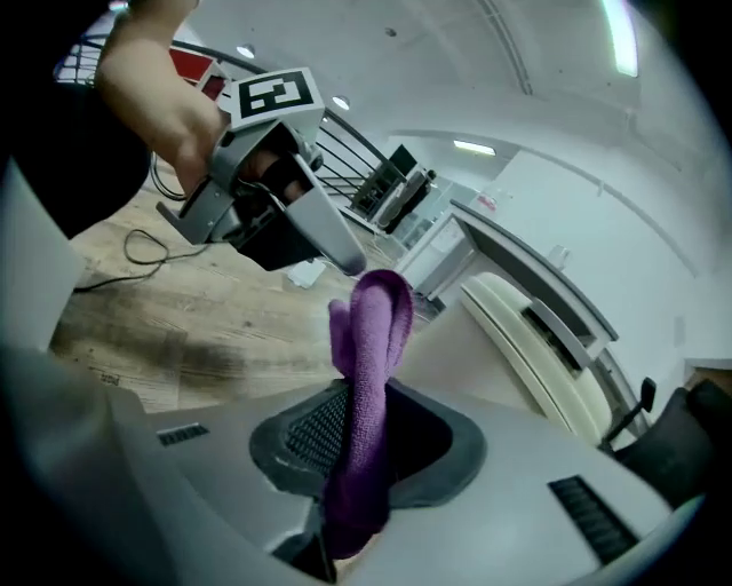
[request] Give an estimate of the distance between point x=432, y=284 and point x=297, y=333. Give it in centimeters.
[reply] About 149.2 cm.
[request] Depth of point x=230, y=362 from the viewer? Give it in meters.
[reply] About 0.281 m.
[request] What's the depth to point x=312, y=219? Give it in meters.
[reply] About 0.111 m.
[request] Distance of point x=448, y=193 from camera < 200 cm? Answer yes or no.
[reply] No.
